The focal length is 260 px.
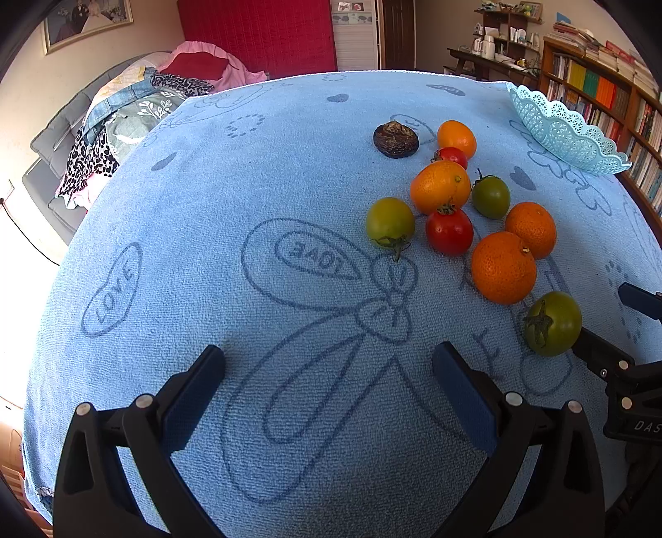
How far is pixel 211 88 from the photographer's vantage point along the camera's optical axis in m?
0.95

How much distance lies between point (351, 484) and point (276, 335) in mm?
78

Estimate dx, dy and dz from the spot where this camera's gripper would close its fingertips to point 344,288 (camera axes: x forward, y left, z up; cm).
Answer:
(0.1, -0.9, 2.7)

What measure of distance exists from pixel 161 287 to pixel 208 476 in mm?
113

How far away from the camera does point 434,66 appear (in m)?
2.89

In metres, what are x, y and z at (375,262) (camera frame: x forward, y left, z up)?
(0.140, -0.026, 0.006)

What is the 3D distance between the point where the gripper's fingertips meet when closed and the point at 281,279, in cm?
4.1

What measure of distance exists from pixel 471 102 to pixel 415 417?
0.43 meters

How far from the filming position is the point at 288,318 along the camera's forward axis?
0.12m

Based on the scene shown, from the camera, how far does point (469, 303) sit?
12.1cm

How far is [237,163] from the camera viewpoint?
0.670ft

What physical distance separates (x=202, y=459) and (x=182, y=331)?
2.69 inches

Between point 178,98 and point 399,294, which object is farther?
point 178,98

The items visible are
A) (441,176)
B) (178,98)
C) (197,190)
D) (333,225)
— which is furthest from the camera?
(178,98)

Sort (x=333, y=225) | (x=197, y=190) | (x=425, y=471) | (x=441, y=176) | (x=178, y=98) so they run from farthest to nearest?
(x=178, y=98), (x=197, y=190), (x=333, y=225), (x=441, y=176), (x=425, y=471)

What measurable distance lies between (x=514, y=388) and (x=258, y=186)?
0.693 ft

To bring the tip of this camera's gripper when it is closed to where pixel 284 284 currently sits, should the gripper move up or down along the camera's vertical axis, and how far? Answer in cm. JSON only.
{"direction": "up", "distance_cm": 2.9}

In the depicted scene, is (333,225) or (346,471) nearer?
(346,471)

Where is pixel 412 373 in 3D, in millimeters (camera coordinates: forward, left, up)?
(105, -38, -45)

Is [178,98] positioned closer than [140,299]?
No

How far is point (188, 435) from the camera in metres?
0.07

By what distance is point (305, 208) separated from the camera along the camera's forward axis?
0.17 meters

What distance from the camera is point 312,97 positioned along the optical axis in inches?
11.48

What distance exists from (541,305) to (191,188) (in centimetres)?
26.2

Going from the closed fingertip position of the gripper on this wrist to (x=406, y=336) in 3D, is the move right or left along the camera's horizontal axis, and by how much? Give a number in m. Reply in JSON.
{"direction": "right", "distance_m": 0.038}

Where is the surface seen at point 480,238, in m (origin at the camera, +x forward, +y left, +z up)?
(0.144, -0.099, 0.023)

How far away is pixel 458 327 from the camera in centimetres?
11.5
